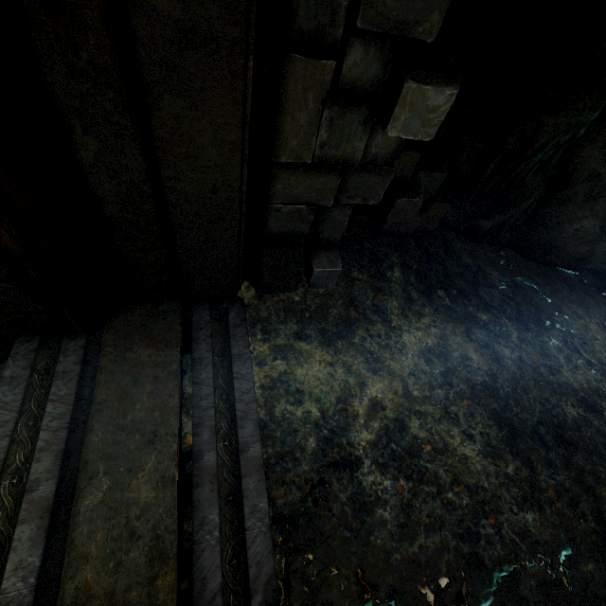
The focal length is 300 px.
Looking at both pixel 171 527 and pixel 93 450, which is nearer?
pixel 171 527

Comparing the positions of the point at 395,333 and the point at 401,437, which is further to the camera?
the point at 395,333

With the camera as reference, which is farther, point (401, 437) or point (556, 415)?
point (556, 415)

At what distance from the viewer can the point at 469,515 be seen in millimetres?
2318

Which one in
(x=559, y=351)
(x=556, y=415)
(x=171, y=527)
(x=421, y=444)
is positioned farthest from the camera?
(x=559, y=351)

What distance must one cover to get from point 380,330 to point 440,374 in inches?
28.3

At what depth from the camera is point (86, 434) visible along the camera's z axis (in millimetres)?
2092

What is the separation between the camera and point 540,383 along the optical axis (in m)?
3.23

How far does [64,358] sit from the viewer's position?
2.35 metres

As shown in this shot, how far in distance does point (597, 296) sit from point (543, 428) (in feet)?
10.5

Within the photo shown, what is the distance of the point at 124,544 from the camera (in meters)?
1.81

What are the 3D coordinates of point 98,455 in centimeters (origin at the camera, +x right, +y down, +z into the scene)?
(-138, 103, 203)

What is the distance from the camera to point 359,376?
282 cm

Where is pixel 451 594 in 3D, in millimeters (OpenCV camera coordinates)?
(989, 1943, 2021)

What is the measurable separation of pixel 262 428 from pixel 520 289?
13.1ft

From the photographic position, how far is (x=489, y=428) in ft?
9.09

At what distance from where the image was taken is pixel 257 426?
2344 millimetres

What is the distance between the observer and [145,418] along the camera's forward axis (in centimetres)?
221

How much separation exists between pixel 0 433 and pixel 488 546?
349 centimetres

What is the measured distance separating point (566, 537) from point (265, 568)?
7.69ft

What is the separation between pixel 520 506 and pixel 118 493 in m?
2.99

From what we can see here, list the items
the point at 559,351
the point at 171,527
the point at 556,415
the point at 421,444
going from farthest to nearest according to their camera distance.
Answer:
1. the point at 559,351
2. the point at 556,415
3. the point at 421,444
4. the point at 171,527

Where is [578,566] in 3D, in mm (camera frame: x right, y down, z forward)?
(2050, 1965, 2258)
